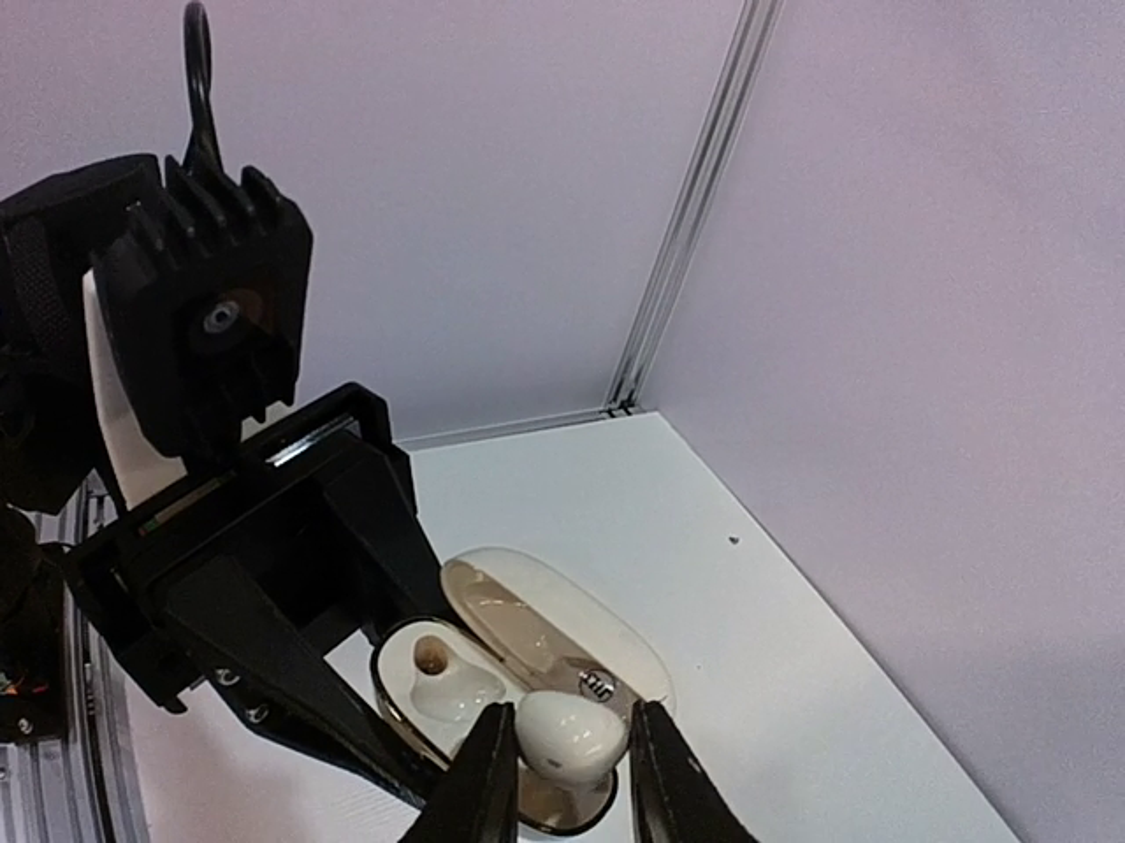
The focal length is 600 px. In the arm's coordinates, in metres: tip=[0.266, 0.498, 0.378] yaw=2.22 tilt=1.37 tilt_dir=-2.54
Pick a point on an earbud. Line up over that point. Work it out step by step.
Earbud: at (572, 738)
Where the gripper would land: (572, 728)
Error right in the image ~ -0.002 m
Error up in the image ~ -0.006 m
Image right, in the arm's axes = (cos(yaw), sin(yaw)) = (cos(2.22), sin(2.22)) = (-0.605, 0.797)
Image up, in the arm's axes = (-sin(yaw), cos(yaw)) = (-0.797, -0.605)
Move = error right * image right + error up * image up = -0.002 * (-0.605, 0.797) + (-0.006) * (-0.797, -0.605) = (0.006, 0.002) m
Target = tip + move = (0.266, 0.498) + (0.006, 0.002) = (0.272, 0.500) m
Distance to move = sqrt(0.006**2 + 0.002**2) = 0.006 m
Lined up before the move (within 0.02 m)? 0.006 < 0.02, so yes
